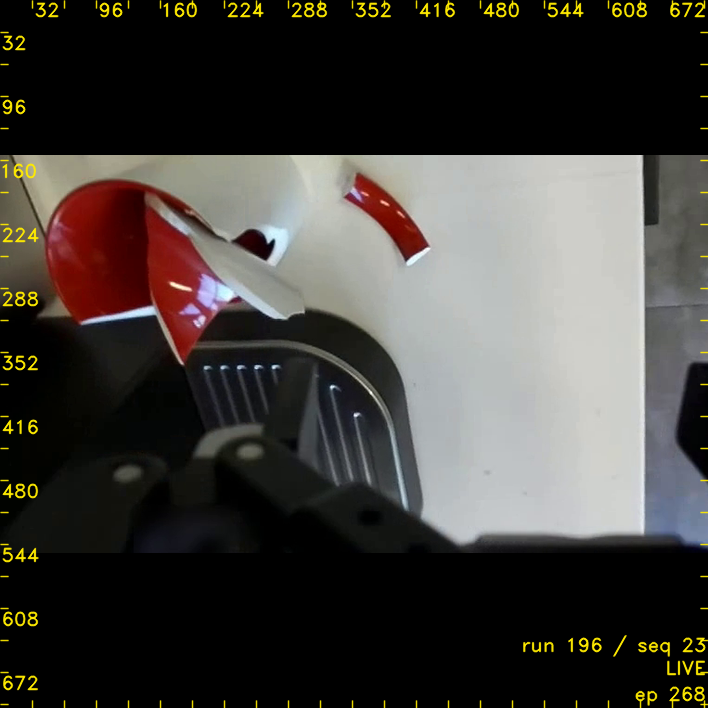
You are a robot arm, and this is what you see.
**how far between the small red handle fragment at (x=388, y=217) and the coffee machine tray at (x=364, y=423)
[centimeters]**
11.7 cm

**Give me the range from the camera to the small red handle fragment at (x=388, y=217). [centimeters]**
35.3 cm

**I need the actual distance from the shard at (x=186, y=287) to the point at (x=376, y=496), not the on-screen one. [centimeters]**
23.1 cm

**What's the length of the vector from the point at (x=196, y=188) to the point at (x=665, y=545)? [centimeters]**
22.7 cm

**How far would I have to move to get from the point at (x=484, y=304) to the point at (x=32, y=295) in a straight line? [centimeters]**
27.8 cm

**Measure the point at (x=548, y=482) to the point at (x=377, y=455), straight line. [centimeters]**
11.4 cm

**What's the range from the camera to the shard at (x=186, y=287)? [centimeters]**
30.8 cm

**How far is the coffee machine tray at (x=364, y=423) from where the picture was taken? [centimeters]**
38.9 cm

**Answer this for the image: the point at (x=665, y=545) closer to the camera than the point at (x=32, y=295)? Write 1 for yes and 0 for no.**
1

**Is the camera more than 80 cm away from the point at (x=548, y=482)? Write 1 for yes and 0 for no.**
0

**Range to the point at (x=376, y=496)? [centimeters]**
9.6 cm

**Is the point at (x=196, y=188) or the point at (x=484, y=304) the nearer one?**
The point at (x=196, y=188)

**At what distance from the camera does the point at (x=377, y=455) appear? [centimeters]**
39.9 cm

